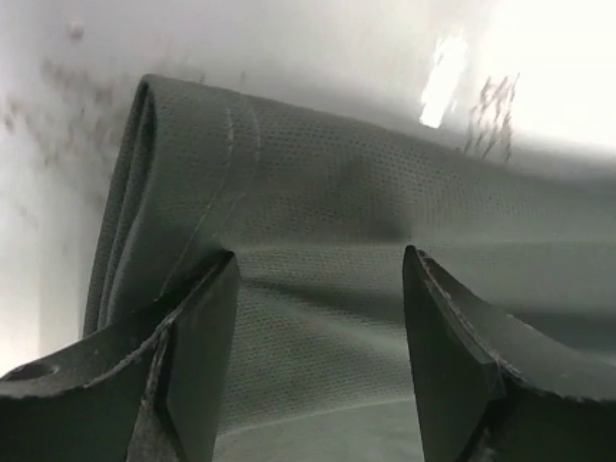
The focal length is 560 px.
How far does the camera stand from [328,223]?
147 millimetres

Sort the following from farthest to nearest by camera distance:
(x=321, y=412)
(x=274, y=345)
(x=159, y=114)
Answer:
1. (x=321, y=412)
2. (x=274, y=345)
3. (x=159, y=114)

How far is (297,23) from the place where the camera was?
0.126m

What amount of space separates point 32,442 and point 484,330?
0.068 meters

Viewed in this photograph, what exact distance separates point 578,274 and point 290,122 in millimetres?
133

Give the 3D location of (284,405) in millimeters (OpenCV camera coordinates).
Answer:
(-7, 54, 178)

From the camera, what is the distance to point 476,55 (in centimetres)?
14.6

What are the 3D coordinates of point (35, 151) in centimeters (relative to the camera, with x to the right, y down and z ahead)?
(-5.9, -1.7, 12.1)

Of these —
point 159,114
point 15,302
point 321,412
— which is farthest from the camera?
point 321,412

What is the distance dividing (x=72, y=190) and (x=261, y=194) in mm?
43

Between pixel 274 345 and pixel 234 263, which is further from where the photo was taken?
pixel 274 345

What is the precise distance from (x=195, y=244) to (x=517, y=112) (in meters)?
0.100

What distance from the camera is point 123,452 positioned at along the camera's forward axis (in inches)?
2.80

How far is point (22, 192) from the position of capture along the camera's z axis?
0.410 feet

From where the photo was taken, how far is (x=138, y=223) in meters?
0.122

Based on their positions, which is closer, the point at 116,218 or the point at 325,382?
the point at 116,218

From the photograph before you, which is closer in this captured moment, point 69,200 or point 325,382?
point 69,200

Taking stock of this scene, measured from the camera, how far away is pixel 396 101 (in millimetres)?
145

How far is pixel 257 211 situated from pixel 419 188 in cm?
4.4

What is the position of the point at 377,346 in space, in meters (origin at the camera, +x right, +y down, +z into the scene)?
(0.022, 0.037, 0.181)

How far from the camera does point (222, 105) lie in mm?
122

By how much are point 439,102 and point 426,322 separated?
6.3 cm

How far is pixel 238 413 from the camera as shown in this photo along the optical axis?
174 mm
